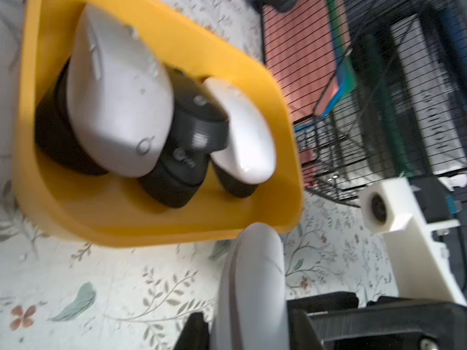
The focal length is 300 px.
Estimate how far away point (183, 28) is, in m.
0.233
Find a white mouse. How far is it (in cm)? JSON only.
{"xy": [119, 96], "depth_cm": 16.7}
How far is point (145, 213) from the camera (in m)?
0.230
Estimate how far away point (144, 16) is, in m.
0.216
